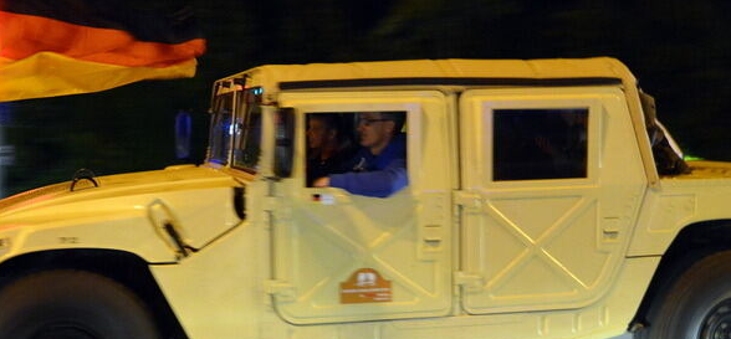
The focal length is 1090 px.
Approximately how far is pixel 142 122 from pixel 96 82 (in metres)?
10.5

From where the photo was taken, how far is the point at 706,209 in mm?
6074

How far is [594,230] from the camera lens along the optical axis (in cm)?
595

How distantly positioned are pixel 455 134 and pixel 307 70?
84 centimetres

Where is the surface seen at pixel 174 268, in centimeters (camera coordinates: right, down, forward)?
(-96, 50, 540)

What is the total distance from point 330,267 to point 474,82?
4.08 ft

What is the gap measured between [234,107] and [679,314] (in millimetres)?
2755

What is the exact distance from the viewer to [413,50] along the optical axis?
1796 cm

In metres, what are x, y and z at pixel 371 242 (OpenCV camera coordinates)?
(0.03, 0.38, 5.63)

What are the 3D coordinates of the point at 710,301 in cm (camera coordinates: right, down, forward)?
(188, 72, 609)

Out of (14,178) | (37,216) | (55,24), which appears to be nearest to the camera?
(37,216)

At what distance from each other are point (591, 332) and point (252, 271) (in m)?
1.91

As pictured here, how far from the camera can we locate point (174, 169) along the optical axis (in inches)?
271

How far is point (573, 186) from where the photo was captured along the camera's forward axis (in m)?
5.92

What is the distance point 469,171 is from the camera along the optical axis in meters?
5.74

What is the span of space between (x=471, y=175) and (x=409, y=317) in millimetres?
810

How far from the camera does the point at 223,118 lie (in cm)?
663

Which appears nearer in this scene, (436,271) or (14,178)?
(436,271)

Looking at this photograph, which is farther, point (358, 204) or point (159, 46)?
point (159, 46)

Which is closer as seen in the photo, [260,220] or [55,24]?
[260,220]

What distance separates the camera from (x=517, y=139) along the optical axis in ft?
19.2

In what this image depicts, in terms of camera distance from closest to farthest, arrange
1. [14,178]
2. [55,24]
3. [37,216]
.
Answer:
[37,216] → [55,24] → [14,178]

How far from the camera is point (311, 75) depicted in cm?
563
